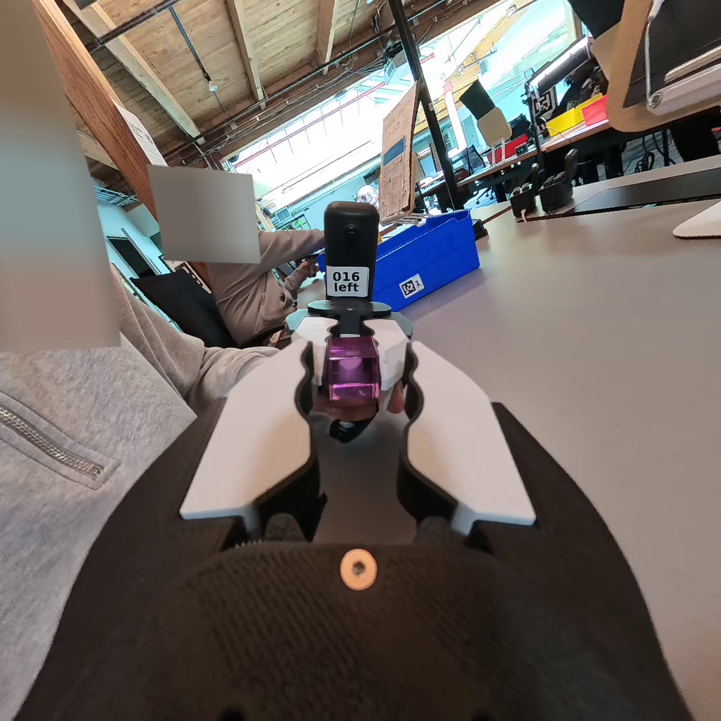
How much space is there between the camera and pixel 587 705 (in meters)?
0.038

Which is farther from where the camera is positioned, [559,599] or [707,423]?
[707,423]

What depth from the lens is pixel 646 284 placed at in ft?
0.964

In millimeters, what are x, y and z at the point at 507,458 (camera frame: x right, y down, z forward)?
(37, 25, 76)

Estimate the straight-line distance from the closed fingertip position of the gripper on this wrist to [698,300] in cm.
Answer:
29.3

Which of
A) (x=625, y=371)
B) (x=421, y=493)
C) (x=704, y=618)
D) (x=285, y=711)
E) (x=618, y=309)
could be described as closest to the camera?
(x=285, y=711)

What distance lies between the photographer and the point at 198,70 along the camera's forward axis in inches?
159.52

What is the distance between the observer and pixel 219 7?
3336mm

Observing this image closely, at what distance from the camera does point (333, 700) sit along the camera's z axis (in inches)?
1.50

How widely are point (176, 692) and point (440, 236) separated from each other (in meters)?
0.567

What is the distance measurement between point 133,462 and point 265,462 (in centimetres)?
19.9

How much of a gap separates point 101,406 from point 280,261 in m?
1.101

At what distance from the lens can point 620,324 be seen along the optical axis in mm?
263

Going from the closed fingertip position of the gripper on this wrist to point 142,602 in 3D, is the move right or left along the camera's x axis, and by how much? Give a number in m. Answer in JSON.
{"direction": "left", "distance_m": 0.035}

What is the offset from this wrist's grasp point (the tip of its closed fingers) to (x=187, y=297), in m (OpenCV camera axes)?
(-0.729, -0.258, 1.127)

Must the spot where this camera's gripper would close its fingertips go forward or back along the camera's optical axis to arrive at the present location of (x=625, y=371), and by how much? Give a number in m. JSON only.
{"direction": "forward", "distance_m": 0.075}

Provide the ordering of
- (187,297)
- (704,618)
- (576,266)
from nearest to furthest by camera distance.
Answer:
(704,618)
(576,266)
(187,297)

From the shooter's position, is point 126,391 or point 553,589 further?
point 126,391

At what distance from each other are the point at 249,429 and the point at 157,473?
0.022 metres

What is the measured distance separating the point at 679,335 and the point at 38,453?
43.5cm

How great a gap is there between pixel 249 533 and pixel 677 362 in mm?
282

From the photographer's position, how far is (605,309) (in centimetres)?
29.0

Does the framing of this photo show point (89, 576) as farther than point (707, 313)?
No

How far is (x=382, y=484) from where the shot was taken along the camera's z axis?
23.8cm

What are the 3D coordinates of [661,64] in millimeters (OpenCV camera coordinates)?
(277, -272, 278)

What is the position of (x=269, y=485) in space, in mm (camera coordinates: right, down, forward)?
(-21, 28, 68)

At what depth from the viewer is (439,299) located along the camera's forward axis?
0.521 meters
